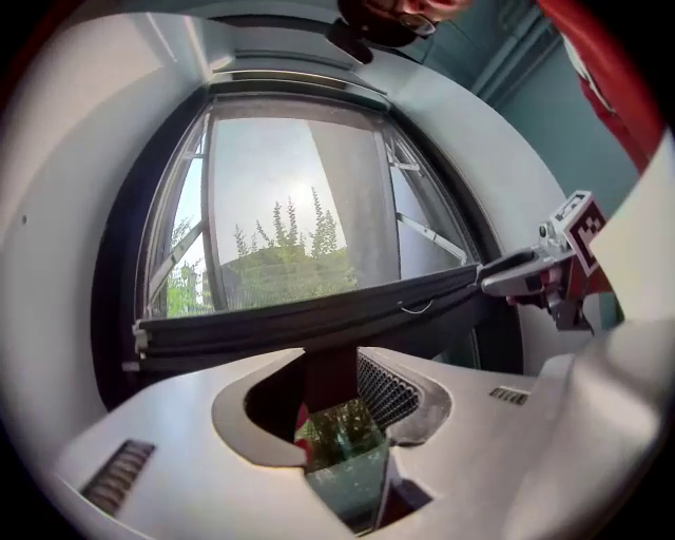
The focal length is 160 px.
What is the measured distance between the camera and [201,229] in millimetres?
362

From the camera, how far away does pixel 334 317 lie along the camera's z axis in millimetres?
177

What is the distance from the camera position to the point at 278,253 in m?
0.488

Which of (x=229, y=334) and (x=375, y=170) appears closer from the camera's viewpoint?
(x=229, y=334)

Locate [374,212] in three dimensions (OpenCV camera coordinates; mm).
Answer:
(162, -236, 616)

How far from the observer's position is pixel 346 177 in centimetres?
55.6

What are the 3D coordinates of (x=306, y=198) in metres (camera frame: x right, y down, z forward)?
(-0.096, -0.242, 0.505)

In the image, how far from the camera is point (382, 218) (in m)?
0.631

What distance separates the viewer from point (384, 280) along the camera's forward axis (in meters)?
0.659

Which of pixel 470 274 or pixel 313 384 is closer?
pixel 313 384

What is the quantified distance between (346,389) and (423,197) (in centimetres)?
59.4

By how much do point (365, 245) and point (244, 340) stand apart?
54.1 cm

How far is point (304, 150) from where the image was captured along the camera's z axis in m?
0.484

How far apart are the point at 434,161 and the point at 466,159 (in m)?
0.104

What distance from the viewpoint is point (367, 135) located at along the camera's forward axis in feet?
1.886

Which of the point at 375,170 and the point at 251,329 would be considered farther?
the point at 375,170

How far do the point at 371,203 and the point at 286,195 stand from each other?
334 mm
